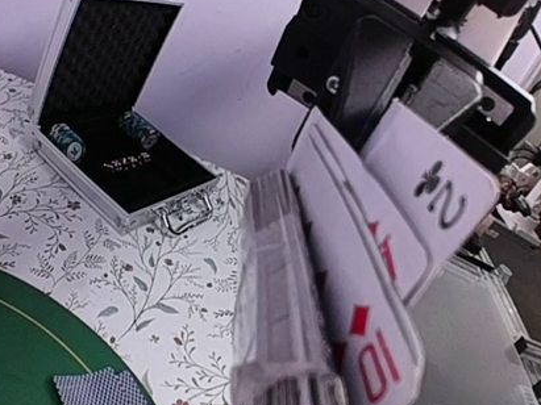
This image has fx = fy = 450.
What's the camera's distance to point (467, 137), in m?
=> 0.158
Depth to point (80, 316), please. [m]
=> 0.409
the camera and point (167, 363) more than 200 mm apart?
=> Yes.
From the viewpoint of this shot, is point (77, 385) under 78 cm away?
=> Yes.
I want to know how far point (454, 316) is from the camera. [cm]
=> 74.6
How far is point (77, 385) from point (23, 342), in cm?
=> 6.6
